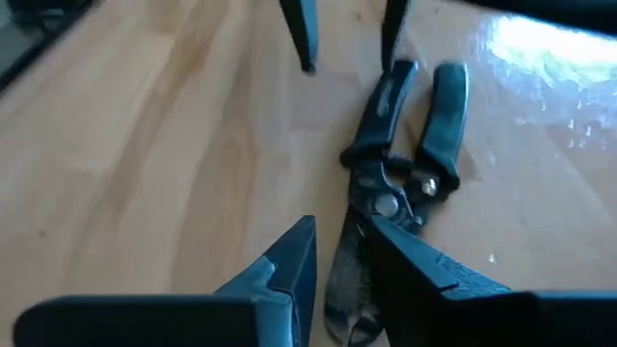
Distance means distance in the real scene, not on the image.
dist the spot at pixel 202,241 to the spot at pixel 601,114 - 21 centimeters
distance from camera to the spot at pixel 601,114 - 17 centimeters
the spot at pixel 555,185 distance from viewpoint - 14 centimeters
